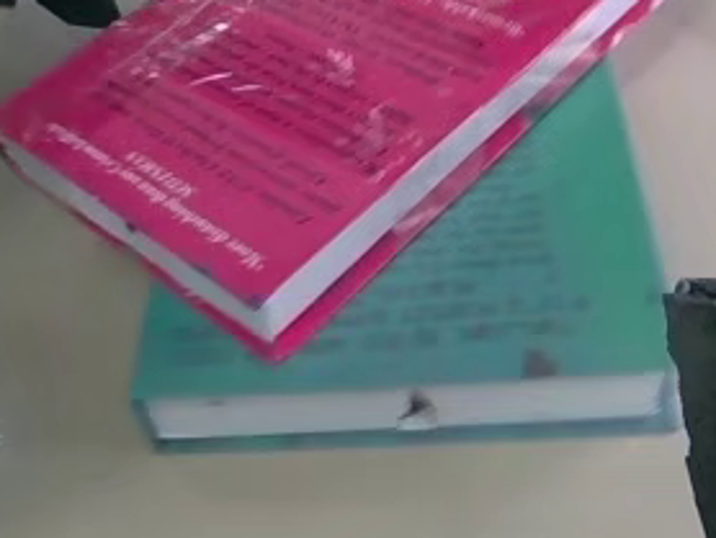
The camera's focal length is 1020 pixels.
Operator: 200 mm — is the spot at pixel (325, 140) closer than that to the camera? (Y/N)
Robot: N
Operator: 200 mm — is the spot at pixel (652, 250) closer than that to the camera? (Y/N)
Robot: N
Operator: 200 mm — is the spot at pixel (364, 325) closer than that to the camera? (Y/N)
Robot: N
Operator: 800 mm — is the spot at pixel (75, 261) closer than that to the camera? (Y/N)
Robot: Y
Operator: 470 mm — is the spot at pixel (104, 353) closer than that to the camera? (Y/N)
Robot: Y
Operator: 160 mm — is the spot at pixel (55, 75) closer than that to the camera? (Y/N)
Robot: N
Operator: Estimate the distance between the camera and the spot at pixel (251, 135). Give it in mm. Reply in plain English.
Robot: Roughly 334 mm from the viewpoint.
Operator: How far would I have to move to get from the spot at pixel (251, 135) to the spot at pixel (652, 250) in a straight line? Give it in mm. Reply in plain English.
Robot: Roughly 129 mm in a straight line.
